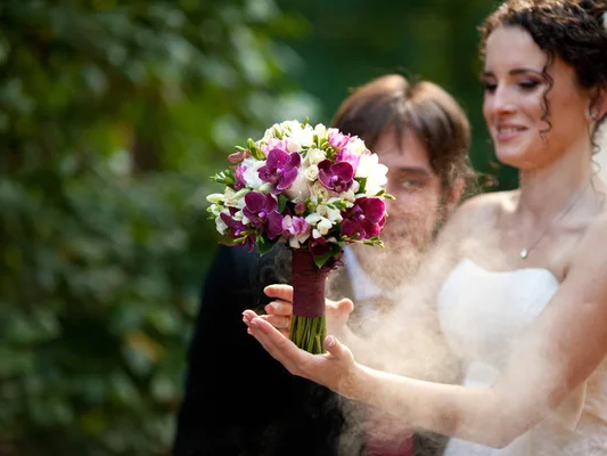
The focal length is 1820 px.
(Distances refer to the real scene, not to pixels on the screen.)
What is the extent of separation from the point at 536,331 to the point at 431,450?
0.83 m

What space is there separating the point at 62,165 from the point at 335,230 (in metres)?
5.00

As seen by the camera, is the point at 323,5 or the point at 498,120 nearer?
the point at 498,120

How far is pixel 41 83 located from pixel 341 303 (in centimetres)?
418

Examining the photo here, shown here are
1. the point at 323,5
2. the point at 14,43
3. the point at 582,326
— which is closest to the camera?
the point at 582,326

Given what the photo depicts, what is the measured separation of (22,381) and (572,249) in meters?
3.77

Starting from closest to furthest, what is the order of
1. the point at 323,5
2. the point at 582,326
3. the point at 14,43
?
the point at 582,326 → the point at 14,43 → the point at 323,5

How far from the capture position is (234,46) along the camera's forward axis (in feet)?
32.4

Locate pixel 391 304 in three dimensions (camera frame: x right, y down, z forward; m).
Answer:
(0.28, 0.24, 5.75)

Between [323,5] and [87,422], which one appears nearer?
[87,422]

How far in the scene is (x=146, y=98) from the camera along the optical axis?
32.7 feet

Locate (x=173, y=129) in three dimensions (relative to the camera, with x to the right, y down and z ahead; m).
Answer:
(-0.76, -0.58, 10.63)

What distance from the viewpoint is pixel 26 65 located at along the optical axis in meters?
8.41

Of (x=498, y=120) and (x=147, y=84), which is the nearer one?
(x=498, y=120)

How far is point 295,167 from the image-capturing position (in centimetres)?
428

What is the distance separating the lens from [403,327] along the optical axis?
231 inches

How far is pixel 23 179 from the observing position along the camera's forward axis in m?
8.69

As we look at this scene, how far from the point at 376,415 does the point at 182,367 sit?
13.9ft

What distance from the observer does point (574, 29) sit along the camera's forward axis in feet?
17.9

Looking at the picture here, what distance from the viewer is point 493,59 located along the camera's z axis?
5.64m

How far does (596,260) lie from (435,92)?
1.32 metres

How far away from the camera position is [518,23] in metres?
5.57

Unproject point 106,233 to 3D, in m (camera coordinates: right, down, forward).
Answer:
(-1.00, 0.03, 9.22)
